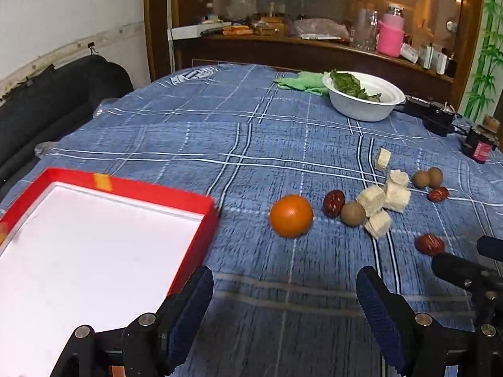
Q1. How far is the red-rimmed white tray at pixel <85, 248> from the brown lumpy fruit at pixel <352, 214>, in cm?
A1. 23.8

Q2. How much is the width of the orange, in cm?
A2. 3.4

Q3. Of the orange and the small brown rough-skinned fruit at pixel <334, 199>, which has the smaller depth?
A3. orange

